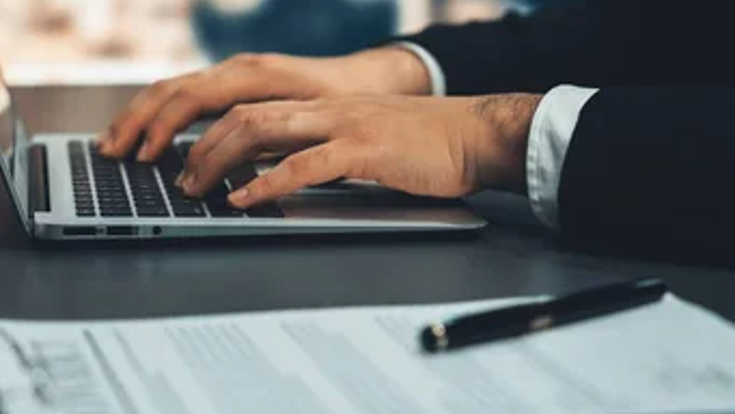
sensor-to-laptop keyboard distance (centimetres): 118.6
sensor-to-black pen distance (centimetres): 95.1
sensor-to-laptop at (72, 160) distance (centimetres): 125.8
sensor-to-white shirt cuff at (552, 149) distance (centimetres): 113.0
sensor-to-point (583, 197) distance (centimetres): 111.1
